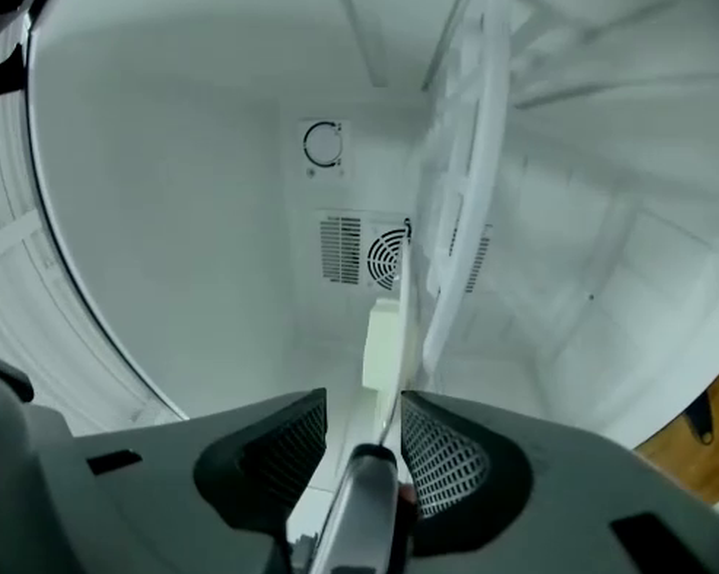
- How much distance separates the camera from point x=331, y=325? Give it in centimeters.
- Looks like 35.2cm.
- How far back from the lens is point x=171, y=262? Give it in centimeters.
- 14.6cm from the camera.
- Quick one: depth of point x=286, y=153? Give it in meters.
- Estimated at 0.236m.
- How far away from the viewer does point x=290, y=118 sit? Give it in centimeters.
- It's roughly 21.5cm from the lens.
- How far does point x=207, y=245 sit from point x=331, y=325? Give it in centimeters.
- I'd say 22.2cm.
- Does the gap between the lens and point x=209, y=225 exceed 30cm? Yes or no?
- No
